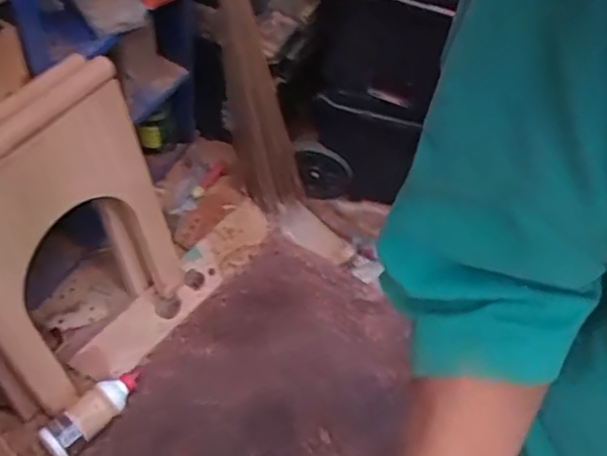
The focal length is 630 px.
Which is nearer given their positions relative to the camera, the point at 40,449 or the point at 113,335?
the point at 40,449

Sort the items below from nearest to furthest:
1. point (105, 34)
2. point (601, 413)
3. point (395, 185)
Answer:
point (601, 413) → point (105, 34) → point (395, 185)

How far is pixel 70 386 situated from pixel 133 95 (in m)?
0.59

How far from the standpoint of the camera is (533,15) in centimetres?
21.3

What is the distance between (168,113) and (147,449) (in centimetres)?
71.4

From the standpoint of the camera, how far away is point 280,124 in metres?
1.53

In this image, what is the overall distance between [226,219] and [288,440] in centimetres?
50.5

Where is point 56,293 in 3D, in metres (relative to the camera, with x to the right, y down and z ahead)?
(-0.516, 0.135, 1.321)

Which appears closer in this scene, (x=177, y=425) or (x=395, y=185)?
(x=177, y=425)

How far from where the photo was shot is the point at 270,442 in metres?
1.21

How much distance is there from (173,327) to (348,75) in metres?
0.63

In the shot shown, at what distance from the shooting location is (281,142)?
5.082 feet

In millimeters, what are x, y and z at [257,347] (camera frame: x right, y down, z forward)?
(-95, 244, 1312)

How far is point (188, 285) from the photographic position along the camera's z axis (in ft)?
4.48

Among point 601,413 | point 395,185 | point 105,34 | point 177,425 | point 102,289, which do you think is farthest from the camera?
point 395,185

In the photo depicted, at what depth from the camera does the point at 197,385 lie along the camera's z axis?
1.25 meters

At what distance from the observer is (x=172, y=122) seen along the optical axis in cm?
146.8

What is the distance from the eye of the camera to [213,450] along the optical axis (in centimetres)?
120.3

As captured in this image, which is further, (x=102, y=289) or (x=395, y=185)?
(x=395, y=185)

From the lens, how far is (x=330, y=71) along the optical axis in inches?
55.12

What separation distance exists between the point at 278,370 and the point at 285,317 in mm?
122

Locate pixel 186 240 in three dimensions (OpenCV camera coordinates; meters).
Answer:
(-0.279, 0.029, 1.499)

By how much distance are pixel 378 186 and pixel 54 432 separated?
882mm
